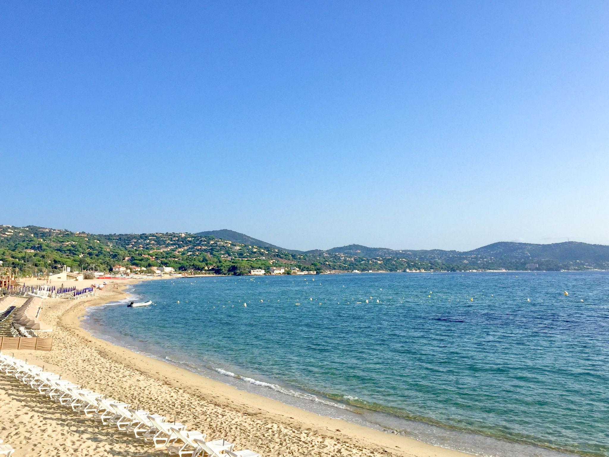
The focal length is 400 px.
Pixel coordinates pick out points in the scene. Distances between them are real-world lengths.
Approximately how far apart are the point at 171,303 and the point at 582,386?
5413 centimetres

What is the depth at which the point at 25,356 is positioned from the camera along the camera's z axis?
20.6 meters

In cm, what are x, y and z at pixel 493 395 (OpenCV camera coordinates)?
(821, 725, 1722)

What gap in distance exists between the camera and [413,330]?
112 feet

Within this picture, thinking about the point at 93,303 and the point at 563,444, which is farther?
the point at 93,303

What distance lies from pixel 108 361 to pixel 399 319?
2895cm

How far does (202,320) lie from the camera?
4253cm

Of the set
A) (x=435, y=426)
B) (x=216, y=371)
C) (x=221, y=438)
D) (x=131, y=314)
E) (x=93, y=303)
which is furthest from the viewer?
(x=93, y=303)

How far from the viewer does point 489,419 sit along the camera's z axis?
14.5 meters

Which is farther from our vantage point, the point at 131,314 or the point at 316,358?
the point at 131,314

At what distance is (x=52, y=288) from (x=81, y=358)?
49.4 metres

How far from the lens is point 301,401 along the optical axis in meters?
16.4

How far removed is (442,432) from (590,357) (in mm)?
16437

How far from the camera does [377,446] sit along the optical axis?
11.8 metres

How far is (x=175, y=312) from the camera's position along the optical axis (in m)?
49.2

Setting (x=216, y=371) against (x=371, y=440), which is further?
(x=216, y=371)

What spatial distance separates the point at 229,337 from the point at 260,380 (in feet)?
42.4

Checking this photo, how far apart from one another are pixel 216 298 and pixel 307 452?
62686 millimetres

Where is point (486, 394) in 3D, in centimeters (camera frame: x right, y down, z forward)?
(797, 726, 1741)

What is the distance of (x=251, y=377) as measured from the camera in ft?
66.2

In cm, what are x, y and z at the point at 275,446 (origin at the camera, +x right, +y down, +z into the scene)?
(-80, 602, 1095)

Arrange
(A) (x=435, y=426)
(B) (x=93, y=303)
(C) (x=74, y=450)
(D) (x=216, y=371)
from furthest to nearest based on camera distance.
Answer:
(B) (x=93, y=303) > (D) (x=216, y=371) > (A) (x=435, y=426) > (C) (x=74, y=450)

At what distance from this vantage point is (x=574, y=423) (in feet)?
47.0
